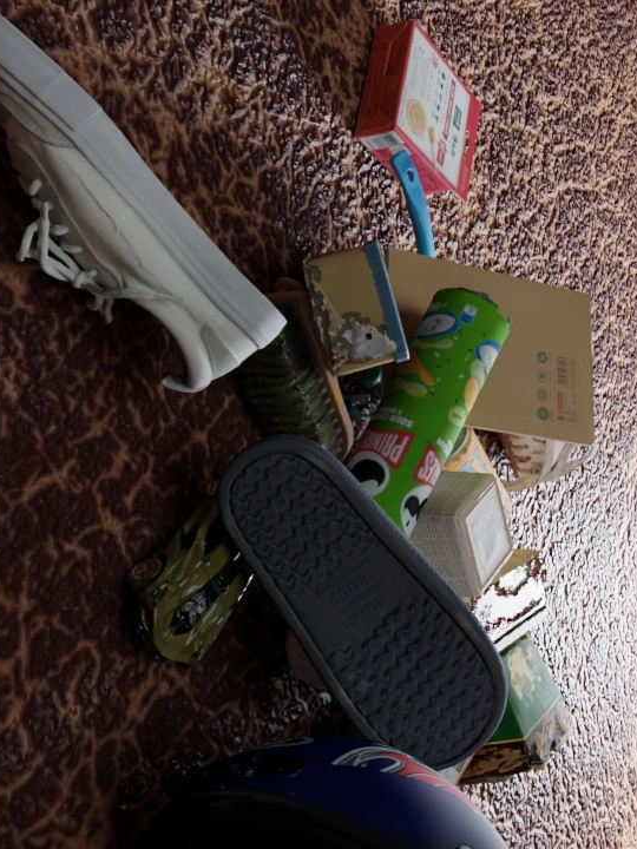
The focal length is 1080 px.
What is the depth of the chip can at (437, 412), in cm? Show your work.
Edge pixels: (484, 294), (378, 505)
Physical size across the view ≈ 18.3 cm
Size in pixels = √((484 - 378)² + (505 - 294)²) = 236 px
Distance = focal length · physical size / size in pixels = 1080 · 18.3 / 236 = 83.7 cm
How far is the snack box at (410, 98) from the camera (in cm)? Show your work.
Edge pixels: (424, 29), (425, 192)
Physical size across the view ≈ 14.6 cm
Size in pixels = √((425 - 424)² + (192 - 29)²) = 163 px
Distance = focal length · physical size / size in pixels = 1080 · 14.6 / 163 = 96.7 cm
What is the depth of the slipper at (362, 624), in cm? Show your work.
Edge pixels: (249, 446), (474, 753)
Physical size across the view ≈ 25.9 cm
Size in pixels = √((474 - 249)² + (753 - 446)²) = 381 px
Distance = focal length · physical size / size in pixels = 1080 · 25.9 / 381 = 73.4 cm
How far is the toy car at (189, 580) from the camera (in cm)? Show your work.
Edge pixels: (141, 639), (238, 550)
Physical size across the view ≈ 8.7 cm
Size in pixels = √((238 - 141)² + (639 - 550)²) = 132 px
Distance = focal length · physical size / size in pixels = 1080 · 8.7 / 132 = 71.2 cm
